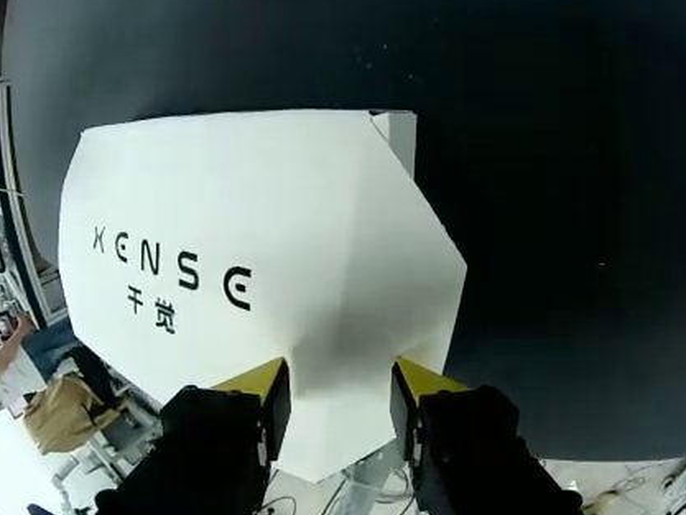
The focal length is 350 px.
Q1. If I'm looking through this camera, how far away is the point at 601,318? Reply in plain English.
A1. The point at 601,318 appears at a camera distance of 0.118 m.

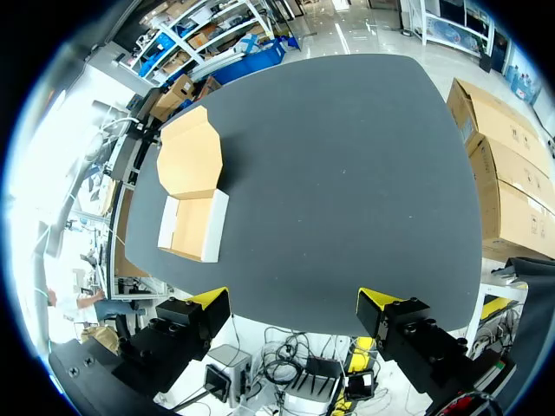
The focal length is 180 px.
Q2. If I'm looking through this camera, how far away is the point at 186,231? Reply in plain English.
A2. The point at 186,231 appears at a camera distance of 0.407 m.

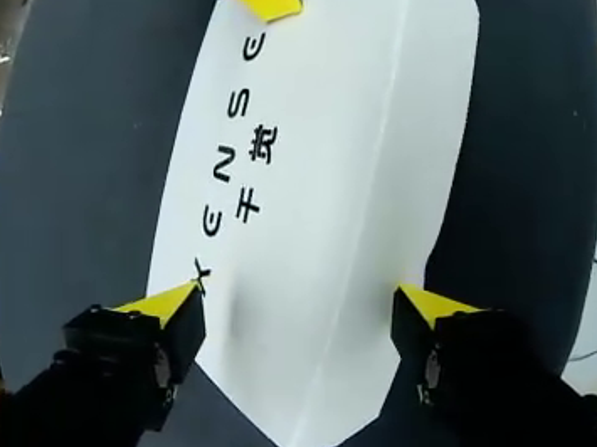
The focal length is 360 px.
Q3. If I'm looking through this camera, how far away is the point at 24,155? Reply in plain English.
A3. The point at 24,155 appears at a camera distance of 0.350 m.

